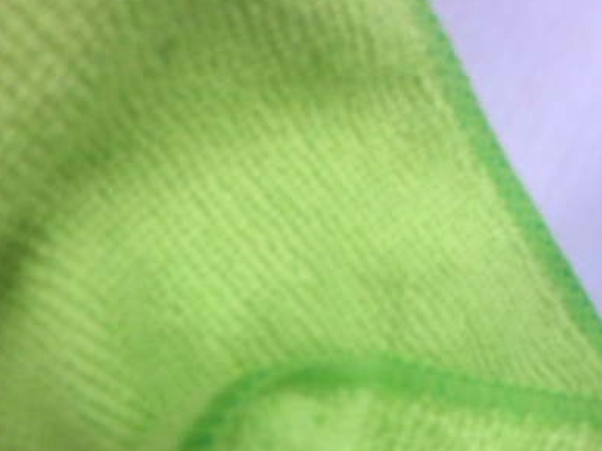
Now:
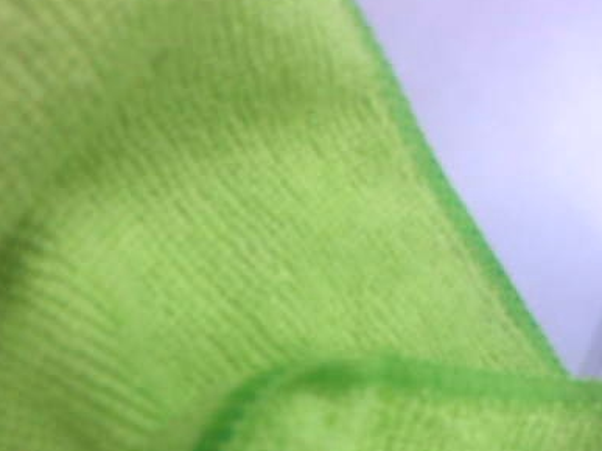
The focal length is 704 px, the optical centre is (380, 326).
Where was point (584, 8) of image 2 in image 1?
out of view
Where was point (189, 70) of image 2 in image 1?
moved
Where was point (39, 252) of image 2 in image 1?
moved
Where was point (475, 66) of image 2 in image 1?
out of view
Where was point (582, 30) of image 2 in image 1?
out of view
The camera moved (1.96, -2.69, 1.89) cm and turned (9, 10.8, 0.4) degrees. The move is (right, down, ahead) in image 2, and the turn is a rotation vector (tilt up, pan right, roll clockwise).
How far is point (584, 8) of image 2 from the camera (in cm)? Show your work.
Match in image 1: out of view, so can't triangulate
Depth ≈ 16.3 cm
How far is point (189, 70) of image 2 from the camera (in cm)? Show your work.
Match in image 1: it moved, so can't triangulate
Depth ≈ 9.2 cm
